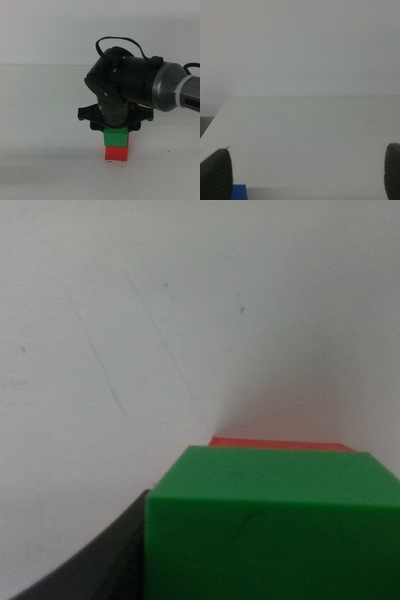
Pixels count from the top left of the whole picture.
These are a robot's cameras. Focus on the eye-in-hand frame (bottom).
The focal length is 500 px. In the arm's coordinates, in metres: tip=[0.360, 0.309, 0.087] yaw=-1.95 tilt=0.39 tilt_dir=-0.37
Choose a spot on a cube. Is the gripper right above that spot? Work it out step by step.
Cube: at (288, 526)
Spot straight below the gripper: (276, 532)
Error right in the picture ≈ 0.001 m
Error up in the picture ≈ 0.008 m
Picture right, in the arm's axes = (cos(yaw), sin(yaw)) = (cos(-1.95), sin(-1.95)) = (-0.370, -0.929)
Picture up, in the arm's axes = (-sin(yaw), cos(yaw)) = (0.929, -0.370)
Move = error right × picture right + error up × picture up = 0.001 × (-0.370, -0.929) + 0.008 × (0.929, -0.370) = (0.007, -0.004) m
New position = tip + move = (0.360, 0.309) + (0.007, -0.004) = (0.367, 0.305) m
Distance to move = √(0.007² + (-0.004)²) = 0.008 m
Lined up (within 0.02 m)? 0.008 < 0.02, so yes
